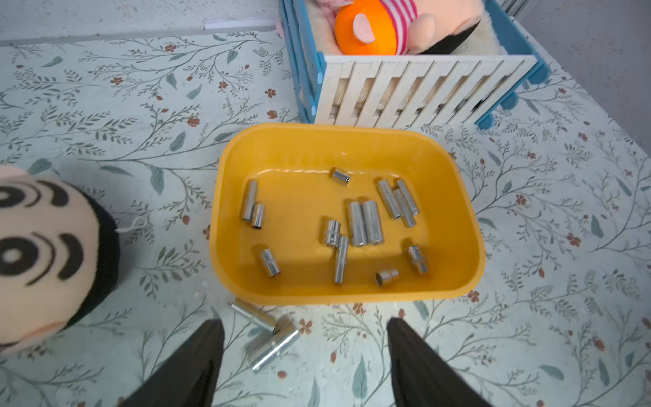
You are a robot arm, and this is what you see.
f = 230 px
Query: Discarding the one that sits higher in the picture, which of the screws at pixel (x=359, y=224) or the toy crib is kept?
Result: the screws
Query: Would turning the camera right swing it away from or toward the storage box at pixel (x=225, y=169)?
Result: away from
